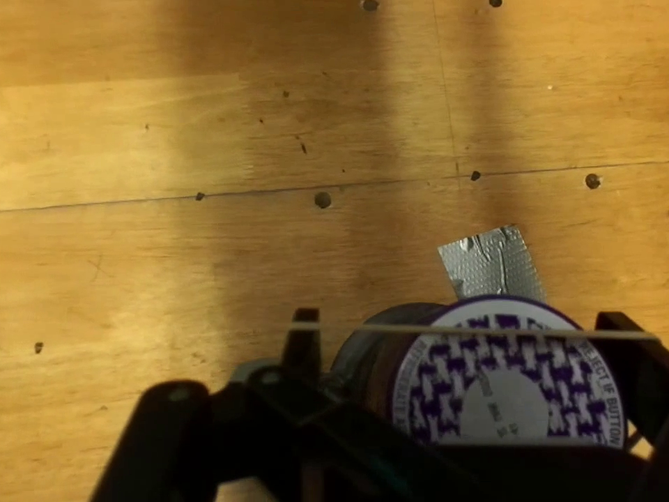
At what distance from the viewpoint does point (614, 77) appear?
0.306m

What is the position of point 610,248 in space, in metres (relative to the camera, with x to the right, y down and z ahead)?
(0.156, -0.001, 0.283)

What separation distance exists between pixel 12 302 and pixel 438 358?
24.4 cm

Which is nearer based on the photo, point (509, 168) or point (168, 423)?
point (168, 423)

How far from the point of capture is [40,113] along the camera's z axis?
0.995 ft

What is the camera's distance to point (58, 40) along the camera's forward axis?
31.3 cm

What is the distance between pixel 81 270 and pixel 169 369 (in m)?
0.073

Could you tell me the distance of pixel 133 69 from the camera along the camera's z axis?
309 millimetres

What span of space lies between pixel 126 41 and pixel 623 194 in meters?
0.307

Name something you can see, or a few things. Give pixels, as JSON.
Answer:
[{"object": "thin pale elastic", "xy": [364, 328]}]

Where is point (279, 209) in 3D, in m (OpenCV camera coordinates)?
(-0.031, -0.023, 0.290)

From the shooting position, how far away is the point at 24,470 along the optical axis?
26.3 centimetres

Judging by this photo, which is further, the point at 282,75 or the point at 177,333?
the point at 282,75

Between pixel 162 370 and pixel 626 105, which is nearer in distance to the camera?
pixel 162 370

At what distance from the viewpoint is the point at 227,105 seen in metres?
0.303

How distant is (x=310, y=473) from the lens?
96 millimetres

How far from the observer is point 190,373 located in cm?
27.2

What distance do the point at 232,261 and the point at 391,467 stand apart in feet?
0.709
